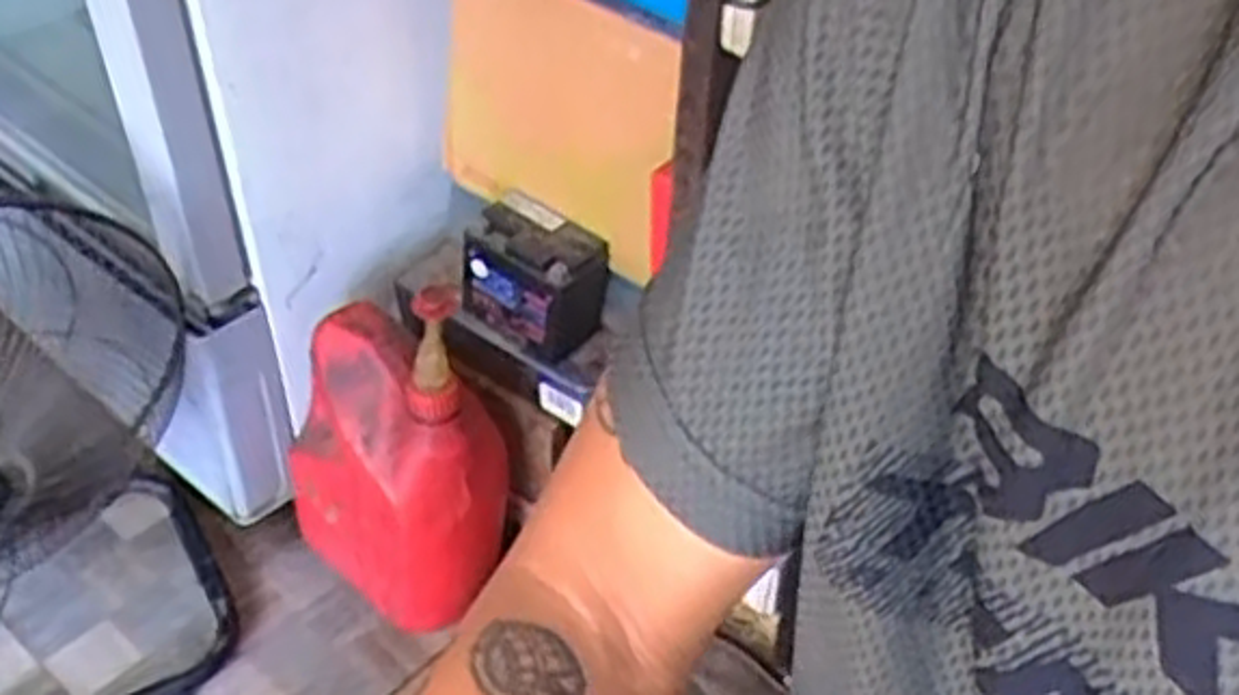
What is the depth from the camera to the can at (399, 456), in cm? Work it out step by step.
Edge pixels: (363, 300), (432, 631)
True size across the line of sight: about 31.2 cm
Size in the image = sqrt((432 - 363)^2 + (631 - 300)^2) = 338 px
Focal length: about 1260 px
Distance from the camera = focal length * true size / size in the image = 1260 * 31.2 / 338 = 116.3 cm
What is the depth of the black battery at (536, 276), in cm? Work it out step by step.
Edge pixels: (464, 234), (602, 324)
True size across the line of sight: about 14.5 cm
Size in the image = sqrt((602 - 464)^2 + (324 - 234)^2) = 165 px
Distance from the camera = focal length * true size / size in the image = 1260 * 14.5 / 165 = 110.7 cm
